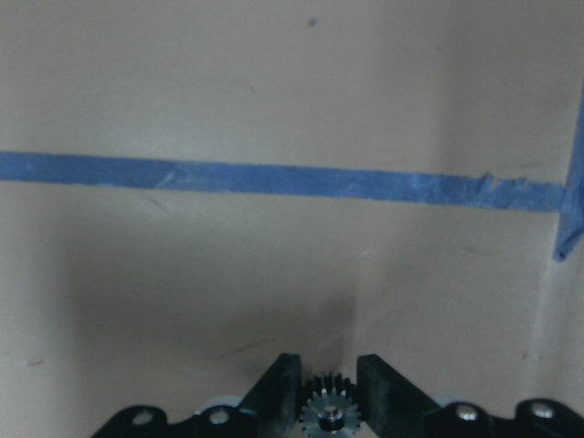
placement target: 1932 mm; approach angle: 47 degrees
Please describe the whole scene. A plain, pale surface with a few small marks fills most of the view. A strip of blue tape runs across it and meets another blue strip at the right. At the bottom edge, two dark gripper fingers with metal fasteners sit on either side of a toothed gear.
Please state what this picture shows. The picture shows a pale surface marked with strips of blue tape, with a dark gripper and a small toothed gear at the bottom edge.
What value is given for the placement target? The placement target is given as 1932 mm.
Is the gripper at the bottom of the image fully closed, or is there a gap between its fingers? There is a gap between its fingers, where a gear is visible.
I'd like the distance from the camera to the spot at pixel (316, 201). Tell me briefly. Around 0.147 m.
